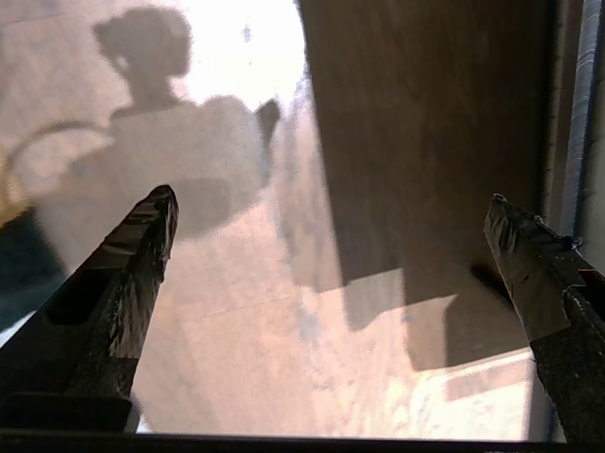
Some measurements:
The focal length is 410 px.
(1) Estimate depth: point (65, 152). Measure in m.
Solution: About 0.37 m
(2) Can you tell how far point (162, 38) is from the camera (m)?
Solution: About 0.35 m
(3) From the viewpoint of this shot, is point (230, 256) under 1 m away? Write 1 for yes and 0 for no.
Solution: 1
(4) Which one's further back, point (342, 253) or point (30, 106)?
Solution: Point (342, 253)
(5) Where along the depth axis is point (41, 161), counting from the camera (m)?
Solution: About 0.37 m
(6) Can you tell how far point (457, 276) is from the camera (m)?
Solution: About 0.50 m
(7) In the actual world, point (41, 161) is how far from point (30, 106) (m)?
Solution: About 0.05 m
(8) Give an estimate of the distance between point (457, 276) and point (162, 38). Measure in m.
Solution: About 0.41 m
